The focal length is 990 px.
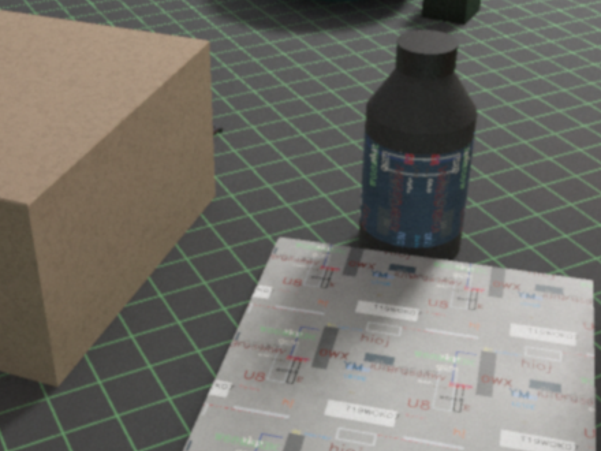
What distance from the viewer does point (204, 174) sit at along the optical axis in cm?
57.3

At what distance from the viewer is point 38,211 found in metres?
0.408

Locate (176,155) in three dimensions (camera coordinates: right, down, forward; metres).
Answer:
(-0.066, -0.038, 0.531)

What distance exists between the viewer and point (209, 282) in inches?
20.64

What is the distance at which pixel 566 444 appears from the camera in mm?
412

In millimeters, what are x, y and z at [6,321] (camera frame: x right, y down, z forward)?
(-132, 43, 441)

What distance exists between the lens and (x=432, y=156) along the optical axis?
49.8 cm

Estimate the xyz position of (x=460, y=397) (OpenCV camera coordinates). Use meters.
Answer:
(0.070, 0.075, 0.435)

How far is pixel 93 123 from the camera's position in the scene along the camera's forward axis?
1.506ft

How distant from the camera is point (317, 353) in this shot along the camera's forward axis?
0.457 metres

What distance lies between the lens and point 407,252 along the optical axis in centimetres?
53.0

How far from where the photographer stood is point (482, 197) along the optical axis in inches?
23.64
